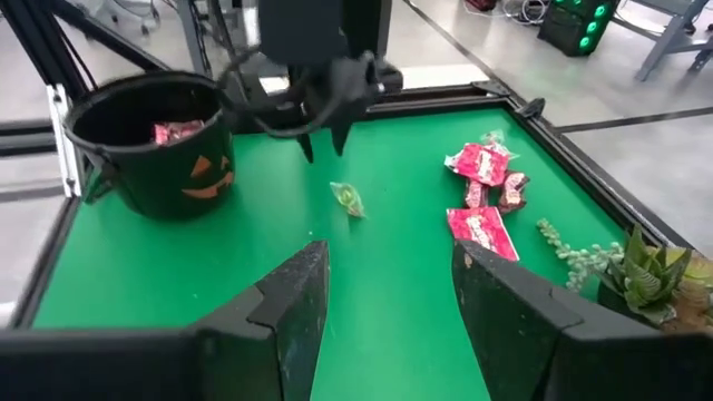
Tell me the gap between the fingertips and the dark brown-red candy bar at 510,202. Answer in mm. Answer: 431
